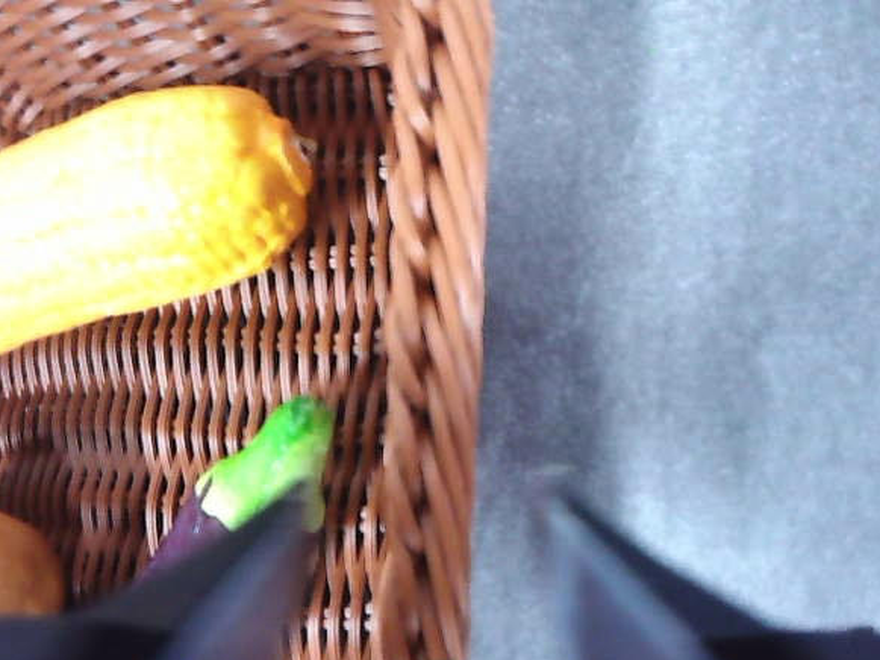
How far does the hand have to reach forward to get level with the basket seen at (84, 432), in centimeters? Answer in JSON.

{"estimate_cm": 5.2}

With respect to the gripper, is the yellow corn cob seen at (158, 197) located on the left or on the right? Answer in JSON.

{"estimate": "left"}

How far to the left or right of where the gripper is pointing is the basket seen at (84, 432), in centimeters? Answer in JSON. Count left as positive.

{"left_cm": 9.5}

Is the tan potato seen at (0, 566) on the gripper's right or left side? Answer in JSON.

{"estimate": "left"}

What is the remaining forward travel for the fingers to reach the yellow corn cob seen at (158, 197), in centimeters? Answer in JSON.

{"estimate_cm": 2.0}

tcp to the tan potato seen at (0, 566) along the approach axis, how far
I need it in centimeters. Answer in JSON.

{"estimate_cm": 1.0}

